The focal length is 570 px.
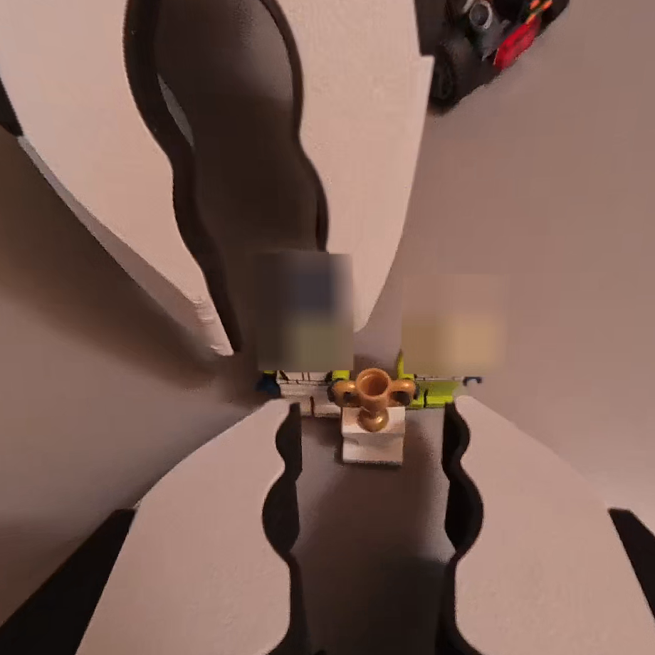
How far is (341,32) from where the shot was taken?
0.108 m

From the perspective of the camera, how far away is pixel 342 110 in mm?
112

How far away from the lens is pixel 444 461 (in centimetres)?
11.8

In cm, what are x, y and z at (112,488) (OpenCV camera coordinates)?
(-5.7, 4.5, 15.3)

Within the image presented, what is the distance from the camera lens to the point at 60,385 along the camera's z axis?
16.6cm

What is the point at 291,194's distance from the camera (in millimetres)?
191

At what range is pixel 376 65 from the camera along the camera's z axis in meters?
0.110

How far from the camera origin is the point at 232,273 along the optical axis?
0.180 meters

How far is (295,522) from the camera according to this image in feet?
0.372

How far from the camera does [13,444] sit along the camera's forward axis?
0.159 m
